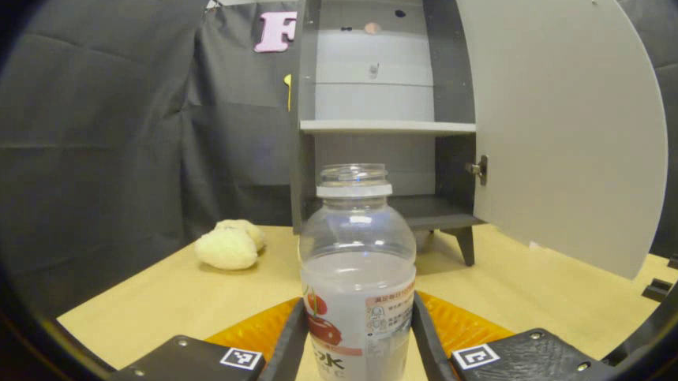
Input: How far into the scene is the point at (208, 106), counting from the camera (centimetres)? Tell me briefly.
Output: The z-distance from the camera to the point at (208, 106) is 106.5 centimetres.
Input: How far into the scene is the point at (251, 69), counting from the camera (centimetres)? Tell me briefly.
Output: The z-distance from the camera to the point at (251, 69) is 113.6 centimetres.
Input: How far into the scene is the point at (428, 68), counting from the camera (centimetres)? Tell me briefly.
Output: The z-distance from the camera to the point at (428, 68) is 70.4 centimetres.
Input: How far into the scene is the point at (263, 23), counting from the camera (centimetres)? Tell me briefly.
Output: The z-distance from the camera to the point at (263, 23) is 116.0 centimetres.
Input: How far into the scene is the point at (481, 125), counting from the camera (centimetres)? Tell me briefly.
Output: The z-distance from the camera to the point at (481, 125) is 42.9 centimetres.
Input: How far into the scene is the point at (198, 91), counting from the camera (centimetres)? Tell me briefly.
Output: The z-distance from the camera to the point at (198, 91) is 109.2 centimetres.
